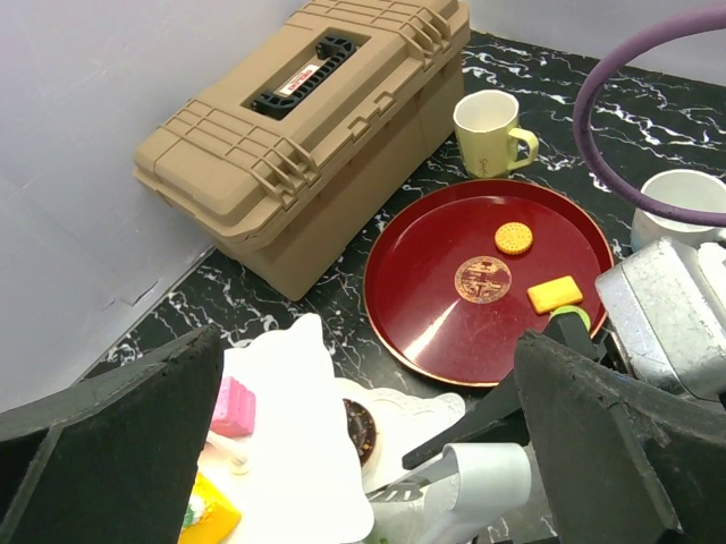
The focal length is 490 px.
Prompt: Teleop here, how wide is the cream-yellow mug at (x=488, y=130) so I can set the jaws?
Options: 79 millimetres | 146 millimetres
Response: 79 millimetres

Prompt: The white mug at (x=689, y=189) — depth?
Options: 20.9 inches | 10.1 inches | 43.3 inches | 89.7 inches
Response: 20.9 inches

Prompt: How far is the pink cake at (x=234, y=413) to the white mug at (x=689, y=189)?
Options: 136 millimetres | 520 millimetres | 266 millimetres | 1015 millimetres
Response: 520 millimetres

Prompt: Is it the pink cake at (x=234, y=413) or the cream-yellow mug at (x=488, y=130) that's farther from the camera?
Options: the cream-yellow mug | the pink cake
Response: the cream-yellow mug

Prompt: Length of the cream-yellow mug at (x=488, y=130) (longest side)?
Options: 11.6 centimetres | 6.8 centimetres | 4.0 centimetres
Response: 11.6 centimetres

